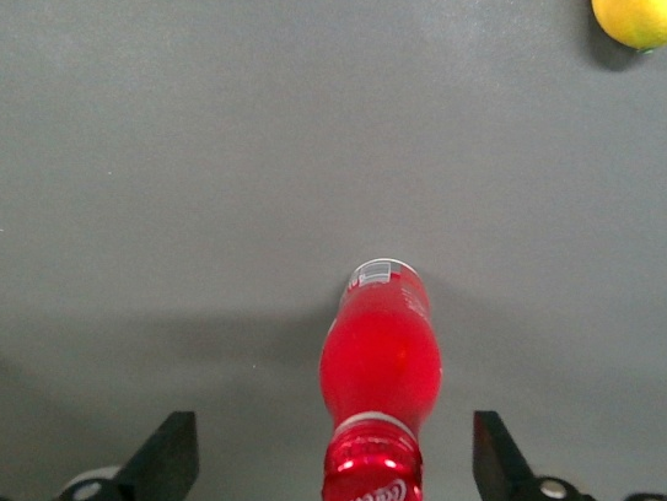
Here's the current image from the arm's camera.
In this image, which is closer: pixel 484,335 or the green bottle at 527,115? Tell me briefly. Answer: There isn't a green bottle in this view.
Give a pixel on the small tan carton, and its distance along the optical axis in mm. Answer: I can't answer that: there isn't a small tan carton in the photo.
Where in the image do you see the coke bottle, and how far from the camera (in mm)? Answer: 376,381, 154 millimetres
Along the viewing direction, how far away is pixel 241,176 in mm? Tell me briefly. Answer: It's 293 millimetres away.
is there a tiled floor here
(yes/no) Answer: no
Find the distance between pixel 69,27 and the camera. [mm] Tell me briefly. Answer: 285 millimetres from the camera.
